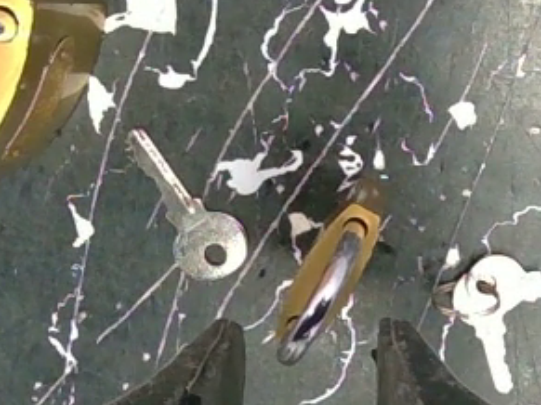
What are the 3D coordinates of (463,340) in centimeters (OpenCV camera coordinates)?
(5.1, 3.6, 20.5)

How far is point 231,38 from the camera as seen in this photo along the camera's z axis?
0.654 feet

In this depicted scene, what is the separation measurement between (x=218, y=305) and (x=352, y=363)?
3.9 centimetres

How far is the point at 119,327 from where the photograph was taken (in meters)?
0.222

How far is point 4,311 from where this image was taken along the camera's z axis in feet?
0.745

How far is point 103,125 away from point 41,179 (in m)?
0.023

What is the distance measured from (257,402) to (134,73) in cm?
9.3

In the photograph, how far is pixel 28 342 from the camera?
22.8 centimetres

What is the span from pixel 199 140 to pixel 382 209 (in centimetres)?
4.9

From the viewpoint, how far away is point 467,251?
200 millimetres

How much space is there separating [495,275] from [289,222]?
5.4cm

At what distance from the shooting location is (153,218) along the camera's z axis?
0.213 metres

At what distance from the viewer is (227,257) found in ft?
0.692

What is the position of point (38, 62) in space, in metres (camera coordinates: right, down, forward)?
(-0.048, -0.029, 0.175)

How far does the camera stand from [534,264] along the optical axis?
198mm

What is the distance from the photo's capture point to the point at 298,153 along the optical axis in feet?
0.664

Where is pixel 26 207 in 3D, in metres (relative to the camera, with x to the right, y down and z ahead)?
(-0.063, 0.002, 0.219)

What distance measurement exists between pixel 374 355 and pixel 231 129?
0.070 m
